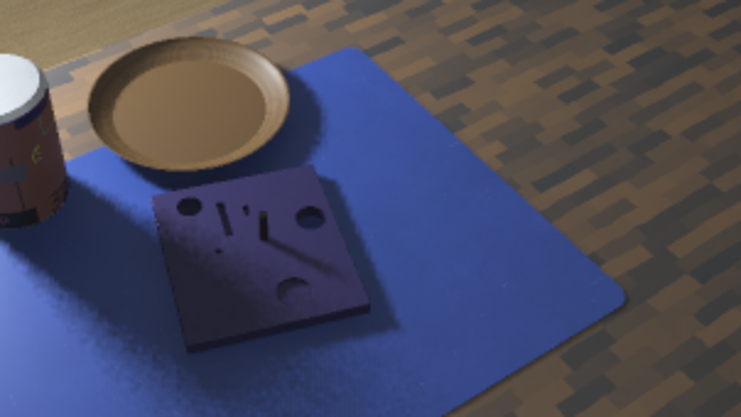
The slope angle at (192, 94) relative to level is 0°.
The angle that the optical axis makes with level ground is 48°.
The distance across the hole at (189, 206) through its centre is 2 cm.
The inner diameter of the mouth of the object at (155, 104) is 16 cm.
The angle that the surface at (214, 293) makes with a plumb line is 90°.
